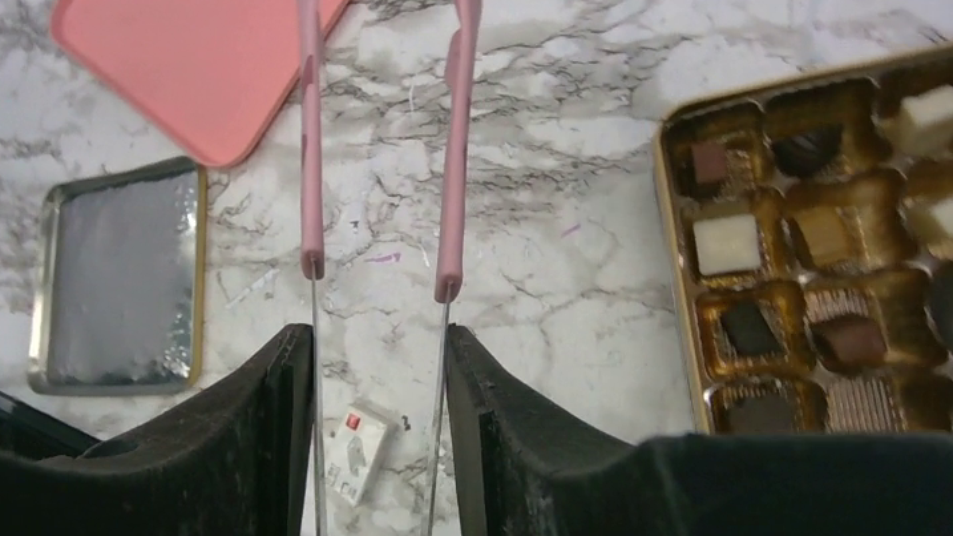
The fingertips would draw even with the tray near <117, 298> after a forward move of 20.2 centimeters.
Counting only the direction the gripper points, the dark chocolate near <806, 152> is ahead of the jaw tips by 12.2 centimeters.
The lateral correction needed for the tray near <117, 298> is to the left.
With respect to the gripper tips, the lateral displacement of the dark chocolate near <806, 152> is 18.9 centimeters right.
